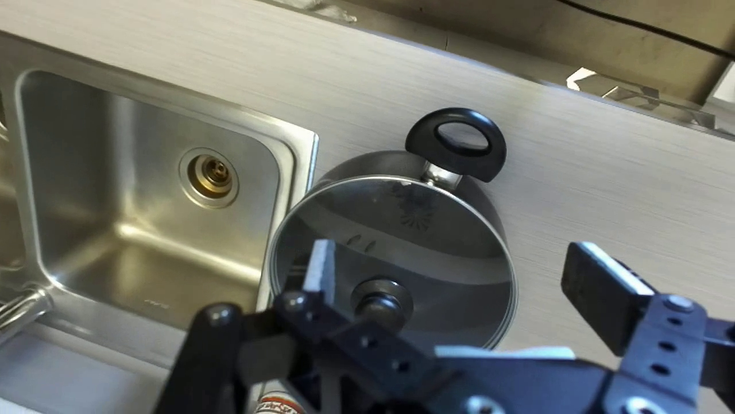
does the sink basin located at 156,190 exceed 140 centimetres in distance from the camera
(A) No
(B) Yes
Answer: A
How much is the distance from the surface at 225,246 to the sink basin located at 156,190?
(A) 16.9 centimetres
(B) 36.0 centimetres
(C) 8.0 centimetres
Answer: A
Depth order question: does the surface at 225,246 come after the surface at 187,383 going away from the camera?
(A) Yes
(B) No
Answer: A
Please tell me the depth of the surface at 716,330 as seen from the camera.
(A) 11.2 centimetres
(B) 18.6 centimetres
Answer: A
